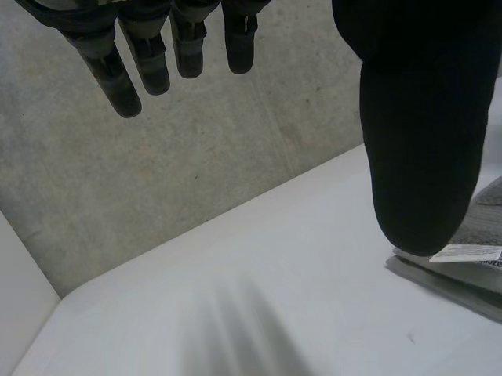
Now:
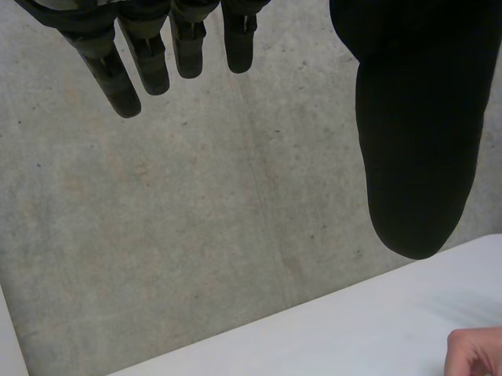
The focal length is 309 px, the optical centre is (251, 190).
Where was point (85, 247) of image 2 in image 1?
[67, 138]
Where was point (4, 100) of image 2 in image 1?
out of view
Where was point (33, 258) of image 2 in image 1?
[12, 156]
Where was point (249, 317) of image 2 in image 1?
[254, 192]
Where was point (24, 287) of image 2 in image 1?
[11, 187]
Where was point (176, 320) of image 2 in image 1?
[181, 203]
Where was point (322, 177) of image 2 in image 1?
[310, 33]
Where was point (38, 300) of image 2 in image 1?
[31, 199]
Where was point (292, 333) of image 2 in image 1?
[301, 190]
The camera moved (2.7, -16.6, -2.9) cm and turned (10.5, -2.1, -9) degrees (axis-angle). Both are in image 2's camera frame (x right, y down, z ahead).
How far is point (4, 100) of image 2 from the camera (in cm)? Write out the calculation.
Match in image 1: out of view, so can't triangulate
Depth by eye ≈ 61.3 cm
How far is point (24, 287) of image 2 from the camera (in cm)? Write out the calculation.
Match in image 1: (11, 187)
Lens distortion: small
Without the rotation = (11, 187) rotated by (-10.5, 2.1, 9) degrees = (27, 207)
Disparity in y = 207 − 287 = -80 px
Pixels from centre = 207 − 190 = 17 px
Depth = (focal length × move down − pixels from centre × move ahead) ÷ disparity = (309 × (-16.6) − 17 × (-2.9)) ÷ (-80) = (-5129.4 − (-49.3)) ÷ (-80) = -5080.1 ÷ (-80) = 63.5 cm
